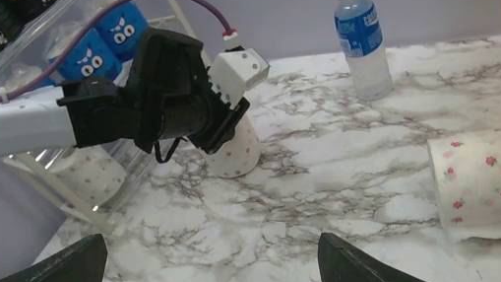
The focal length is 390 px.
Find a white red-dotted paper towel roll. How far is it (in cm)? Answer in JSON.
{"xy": [483, 170], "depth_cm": 40.1}
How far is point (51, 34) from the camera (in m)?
0.735
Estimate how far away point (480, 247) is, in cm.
45.0
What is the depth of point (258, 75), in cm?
49.3
